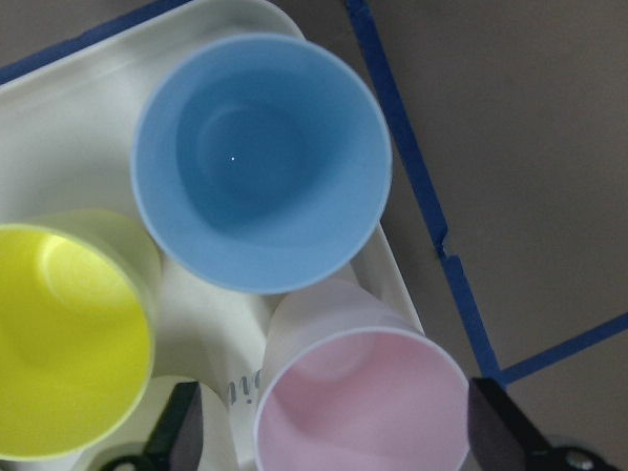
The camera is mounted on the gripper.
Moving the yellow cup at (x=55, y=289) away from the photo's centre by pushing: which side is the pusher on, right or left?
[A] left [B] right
[B]

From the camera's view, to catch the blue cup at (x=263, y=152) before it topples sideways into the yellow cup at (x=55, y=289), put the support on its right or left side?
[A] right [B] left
[B]

